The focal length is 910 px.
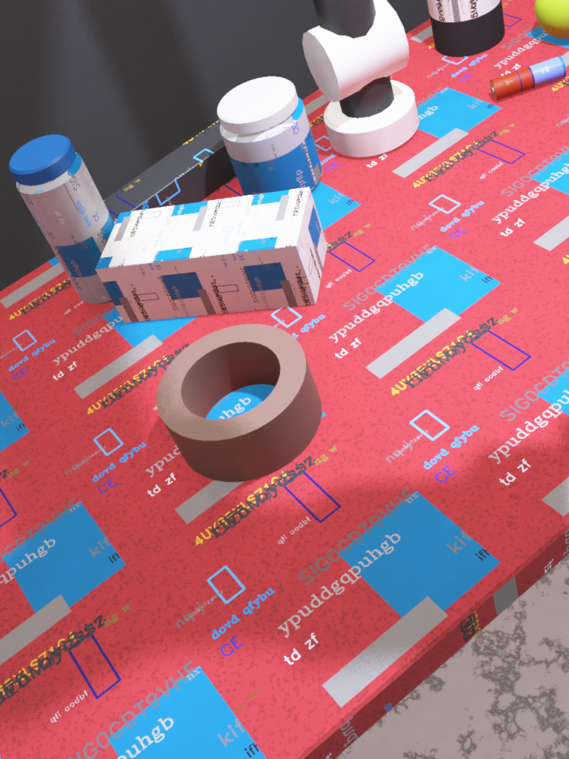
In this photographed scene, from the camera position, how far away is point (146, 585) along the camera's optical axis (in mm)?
619

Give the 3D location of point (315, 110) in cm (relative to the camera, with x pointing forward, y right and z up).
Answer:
(98.6, 3.4, 29.0)

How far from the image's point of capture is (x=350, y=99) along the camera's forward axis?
2.861ft

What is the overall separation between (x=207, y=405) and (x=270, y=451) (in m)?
0.092

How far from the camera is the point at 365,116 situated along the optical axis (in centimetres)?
88.1

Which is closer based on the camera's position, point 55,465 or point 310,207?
point 55,465

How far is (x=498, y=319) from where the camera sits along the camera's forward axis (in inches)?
27.52

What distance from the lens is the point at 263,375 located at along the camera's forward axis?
712mm

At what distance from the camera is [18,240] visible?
121.4 centimetres

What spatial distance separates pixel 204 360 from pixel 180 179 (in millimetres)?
277

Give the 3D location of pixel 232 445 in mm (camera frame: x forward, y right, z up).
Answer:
(629, -36, -45)

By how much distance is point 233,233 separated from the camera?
0.757 meters

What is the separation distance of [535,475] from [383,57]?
438mm

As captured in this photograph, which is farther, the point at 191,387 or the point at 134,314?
the point at 134,314

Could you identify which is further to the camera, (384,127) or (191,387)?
(384,127)

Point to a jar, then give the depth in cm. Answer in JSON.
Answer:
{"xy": [65, 209], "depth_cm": 77.1}

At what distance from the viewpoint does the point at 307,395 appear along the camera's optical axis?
650 millimetres

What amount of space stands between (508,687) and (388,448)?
2.762 feet
